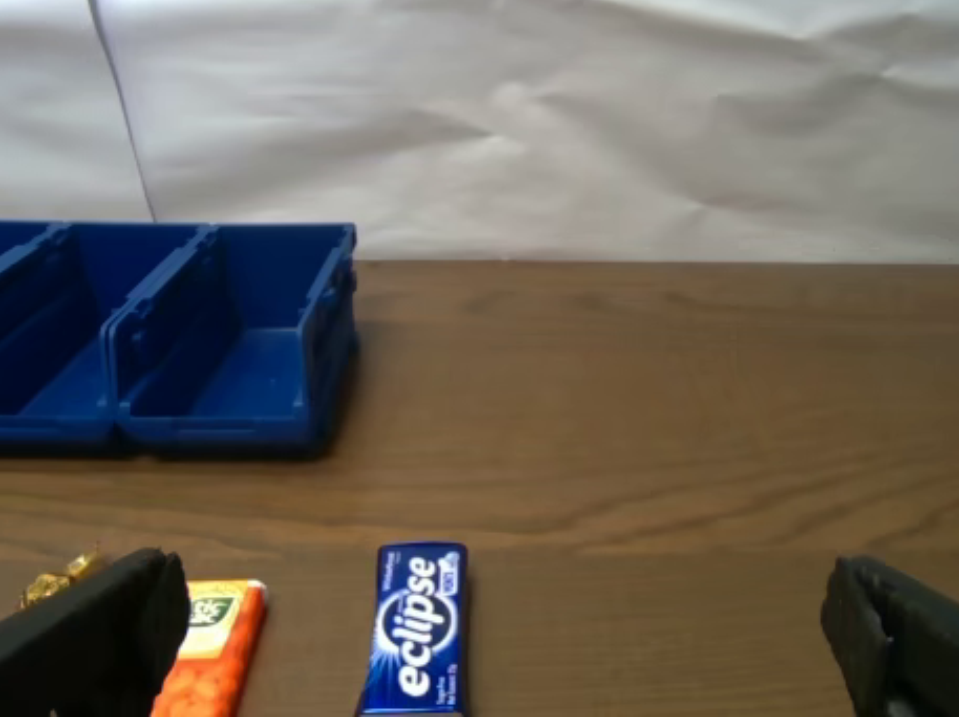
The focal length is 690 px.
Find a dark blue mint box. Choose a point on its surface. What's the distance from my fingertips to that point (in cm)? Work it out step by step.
Where the fingertips would meet: at (514, 557), depth ≈ 9.9 cm
Dark blue mint box: at (416, 671), depth ≈ 24.8 cm
Ahead = object depth - fingertip depth = 24.8 - 9.9 = 14.9 cm
Right of the fingertips ≈ -3.5 cm
Down from the fingertips ≈ 8.7 cm
Straight-line distance = √(ahead² + right² + down²) = √(14.9² + (-3.5)² + 8.7²) = 17.6 cm
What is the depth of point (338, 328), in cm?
42.0
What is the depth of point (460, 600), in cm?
27.7
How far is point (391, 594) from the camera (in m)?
0.278
